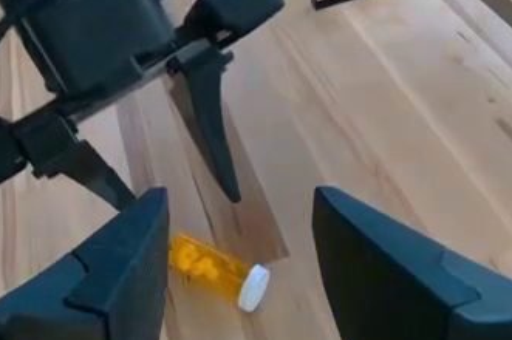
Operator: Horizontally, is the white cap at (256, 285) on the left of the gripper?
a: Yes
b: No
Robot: b
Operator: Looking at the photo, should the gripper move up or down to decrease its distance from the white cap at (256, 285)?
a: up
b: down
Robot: b
